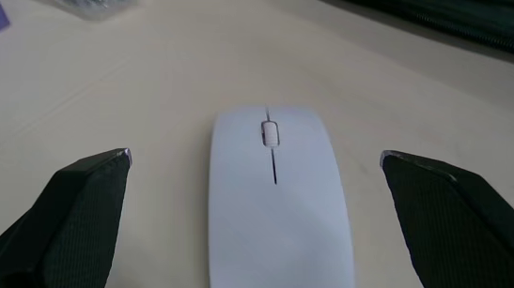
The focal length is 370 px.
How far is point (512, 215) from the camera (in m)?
0.065
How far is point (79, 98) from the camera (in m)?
0.234
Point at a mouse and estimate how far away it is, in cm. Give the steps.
Position in the image: (280, 219)
Edge pixels: (208, 225), (350, 225)
Apparent span = 350 − 208 = 142 px
True span ≈ 5.8 cm
Depth = focal length × true span ÷ apparent span = 370 × 5.8 ÷ 142 = 15.1 cm
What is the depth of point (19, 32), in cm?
29.1
